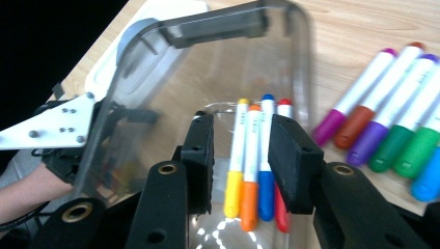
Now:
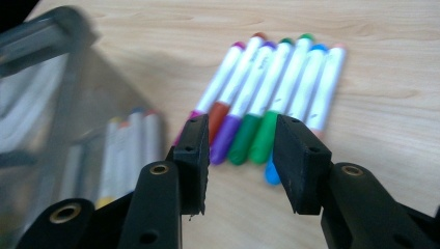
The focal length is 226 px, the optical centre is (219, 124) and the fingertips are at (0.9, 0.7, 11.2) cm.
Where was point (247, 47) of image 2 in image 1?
[400, 55]
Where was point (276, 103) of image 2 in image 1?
[436, 121]
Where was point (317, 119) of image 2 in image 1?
out of view
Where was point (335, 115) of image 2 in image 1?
out of view
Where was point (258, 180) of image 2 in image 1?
[397, 191]
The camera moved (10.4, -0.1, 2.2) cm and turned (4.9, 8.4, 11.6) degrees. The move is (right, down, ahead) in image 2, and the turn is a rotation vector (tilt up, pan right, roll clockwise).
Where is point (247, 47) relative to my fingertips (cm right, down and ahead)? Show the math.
Same point in image 1: (400, 55)
Lens distortion: small
With the camera's turn undone = (400, 55) rotated by (-4.9, -8.4, -11.6) degrees = (334, 53)
Parallax in x = 334 - 247 = 87 px
Pixels from centre = 334 - 219 = 115 px
Depth = (focal length * move right - pixels from centre * move ahead) / parallax = (226 * 10.4 - 115 * 2.2) / 87 = (2350.4 - 253) / 87 = 2097.4 / 87 = 24.1 cm
Right of the camera = (x - centre x) * depth / focal length = (247 - 219) * 24.1 / 226 = 3.0 cm
Down from the camera = (y - centre y) * depth / focal length = (47 - 124) * 24.1 / 226 = -8.2 cm
From the fingertips = (right, down, depth) - fingertips = (3.0, -8.2, 24.1) - (0.9, 0.7, 11.2) = (2.1, -8.9, 12.9) cm
Is that point where the fingertips would close? no
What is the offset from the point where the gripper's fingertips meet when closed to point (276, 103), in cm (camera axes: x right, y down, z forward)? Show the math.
Same point in image 1: (436, 121)
Lens distortion: small
With the camera's turn undone = (436, 121) rotated by (-4.9, -8.4, -11.6) degrees = (377, 104)
Parallax in x = 377 - 276 = 101 px
Pixels from centre = 377 - 219 = 158 px
Depth = (focal length * move right - pixels from centre * move ahead) / parallax = (226 * 10.4 - 158 * 2.2) / 101 = (2350.4 - 347.6) / 101 = 2002.8 / 101 = 19.8 cm
Right of the camera = (x - centre x) * depth / focal length = (276 - 219) * 19.8 / 226 = 5.0 cm
Down from the camera = (y - centre y) * depth / focal length = (103 - 124) * 19.8 / 226 = -1.8 cm
From the fingertips = (right, down, depth) - fingertips = (5.0, -1.8, 19.8) - (0.9, 0.7, 11.2) = (4.1, -2.5, 8.6) cm
Is that point where the fingertips would close? no
